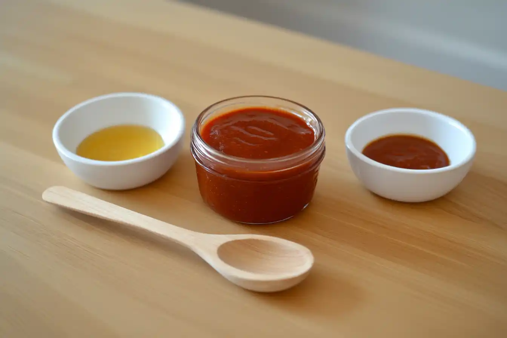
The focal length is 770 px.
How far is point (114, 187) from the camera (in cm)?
49.1
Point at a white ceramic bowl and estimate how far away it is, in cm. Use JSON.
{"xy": [119, 116], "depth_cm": 53.3}
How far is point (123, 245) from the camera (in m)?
0.46
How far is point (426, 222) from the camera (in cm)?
47.4
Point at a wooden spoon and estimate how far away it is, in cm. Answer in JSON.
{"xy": [214, 249], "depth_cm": 43.8}
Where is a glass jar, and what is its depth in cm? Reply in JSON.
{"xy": [257, 175], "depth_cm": 44.6}
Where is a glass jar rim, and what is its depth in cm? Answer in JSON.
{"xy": [260, 161], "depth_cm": 44.1}
